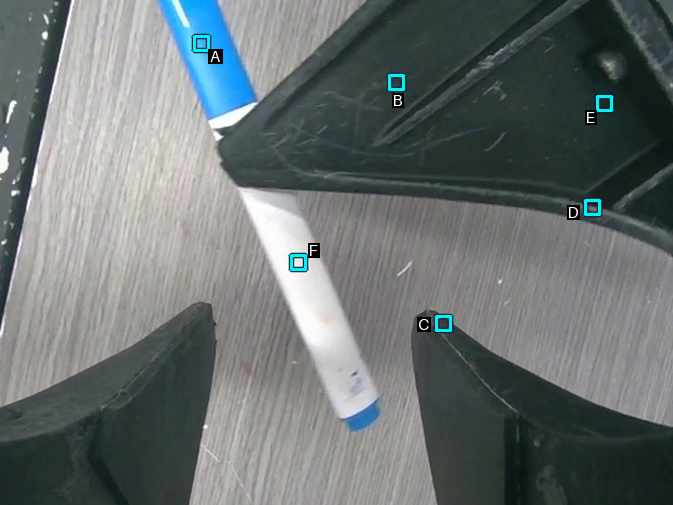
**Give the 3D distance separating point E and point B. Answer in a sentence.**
I get 4.1 cm.

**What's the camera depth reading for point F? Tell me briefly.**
Roughly 13.7 cm from the viewpoint.

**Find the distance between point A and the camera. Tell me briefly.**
Estimated at 12.0 cm.

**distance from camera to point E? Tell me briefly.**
Close to 10.9 cm.

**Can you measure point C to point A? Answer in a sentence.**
My estimate is 8.4 cm.

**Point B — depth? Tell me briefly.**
Around 11.3 cm.

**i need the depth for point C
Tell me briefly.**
Approximately 12.5 cm.

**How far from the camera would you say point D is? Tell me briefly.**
Estimated at 11.4 cm.

